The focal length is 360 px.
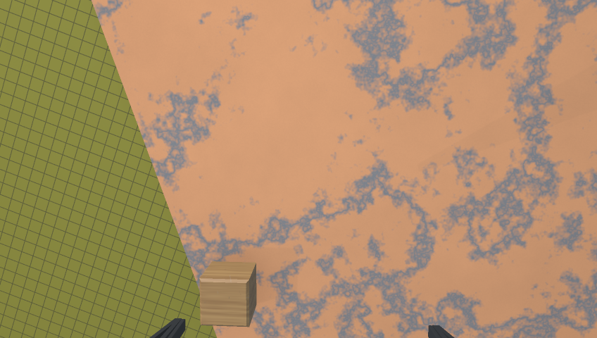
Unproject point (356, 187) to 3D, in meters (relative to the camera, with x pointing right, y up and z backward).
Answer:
(0.037, -0.012, -0.229)

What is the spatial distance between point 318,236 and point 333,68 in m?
0.108

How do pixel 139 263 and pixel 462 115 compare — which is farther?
pixel 139 263

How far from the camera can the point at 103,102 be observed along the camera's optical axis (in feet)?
0.763

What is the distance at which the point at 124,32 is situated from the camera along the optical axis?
0.224 m

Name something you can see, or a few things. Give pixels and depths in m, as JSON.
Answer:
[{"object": "block", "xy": [228, 293], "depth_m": 0.210}]

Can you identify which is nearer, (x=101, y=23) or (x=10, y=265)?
(x=101, y=23)

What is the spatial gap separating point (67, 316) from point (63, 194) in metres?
0.088

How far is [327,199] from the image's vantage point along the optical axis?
0.758ft

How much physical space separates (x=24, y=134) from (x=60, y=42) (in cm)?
6.6

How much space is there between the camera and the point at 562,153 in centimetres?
22.1

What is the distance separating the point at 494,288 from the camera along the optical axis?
0.233 meters

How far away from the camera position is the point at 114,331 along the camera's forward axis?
0.826 feet

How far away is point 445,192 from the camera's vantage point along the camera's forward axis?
0.227m

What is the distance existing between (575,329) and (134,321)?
298 mm

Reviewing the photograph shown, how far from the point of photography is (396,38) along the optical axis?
0.217 metres

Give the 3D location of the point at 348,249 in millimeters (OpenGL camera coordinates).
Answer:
(33, -53, -234)
